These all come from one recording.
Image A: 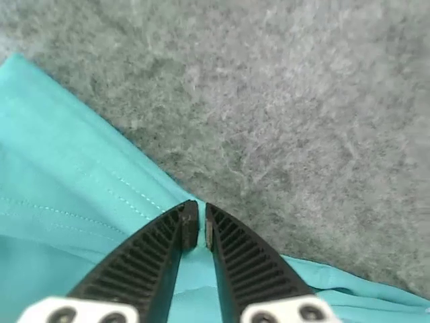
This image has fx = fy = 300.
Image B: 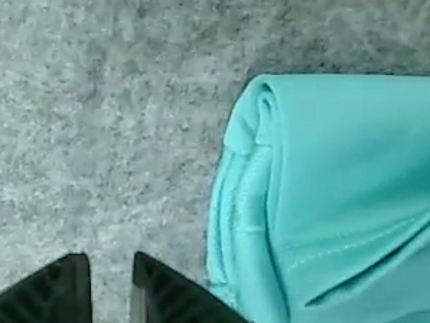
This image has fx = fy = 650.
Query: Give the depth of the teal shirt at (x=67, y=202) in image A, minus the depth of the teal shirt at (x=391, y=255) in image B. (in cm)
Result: -4 cm
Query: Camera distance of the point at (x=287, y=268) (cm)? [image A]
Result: approx. 9 cm
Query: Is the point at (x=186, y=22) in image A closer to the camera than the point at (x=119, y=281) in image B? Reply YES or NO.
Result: YES
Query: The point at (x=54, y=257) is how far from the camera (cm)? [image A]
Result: approx. 16 cm
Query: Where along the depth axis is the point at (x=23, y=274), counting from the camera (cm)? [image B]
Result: approx. 19 cm
